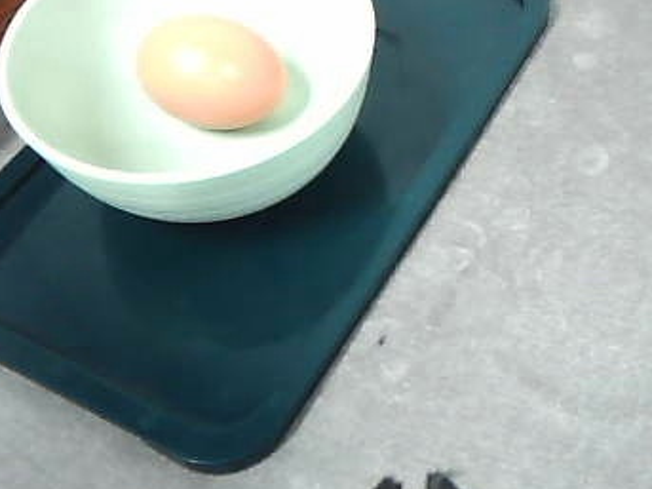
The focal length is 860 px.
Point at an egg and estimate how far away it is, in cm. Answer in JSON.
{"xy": [208, 67], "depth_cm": 32.7}
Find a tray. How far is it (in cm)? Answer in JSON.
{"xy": [194, 333], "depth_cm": 31.2}
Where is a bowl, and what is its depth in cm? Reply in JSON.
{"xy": [73, 96], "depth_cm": 32.8}
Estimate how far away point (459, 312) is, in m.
0.316
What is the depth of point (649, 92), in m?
0.367
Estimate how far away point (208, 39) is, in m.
0.331
